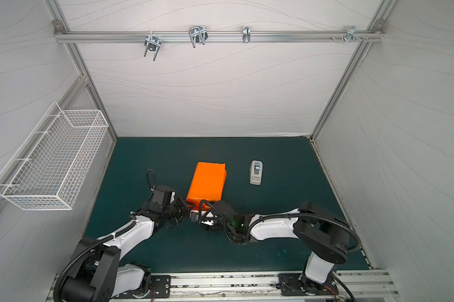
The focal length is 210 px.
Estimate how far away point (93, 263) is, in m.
0.470
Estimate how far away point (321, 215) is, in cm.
50.3
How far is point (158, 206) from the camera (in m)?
0.699
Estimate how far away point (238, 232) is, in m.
0.674
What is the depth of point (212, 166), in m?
1.026
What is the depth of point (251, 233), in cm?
63.1
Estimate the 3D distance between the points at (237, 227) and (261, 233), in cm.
10.2
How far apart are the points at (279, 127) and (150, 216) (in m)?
0.918
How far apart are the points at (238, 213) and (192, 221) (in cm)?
17.1
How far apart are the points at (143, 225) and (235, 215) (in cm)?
29.4
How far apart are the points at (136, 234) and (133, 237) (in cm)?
1.7
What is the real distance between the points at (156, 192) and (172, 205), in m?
0.114
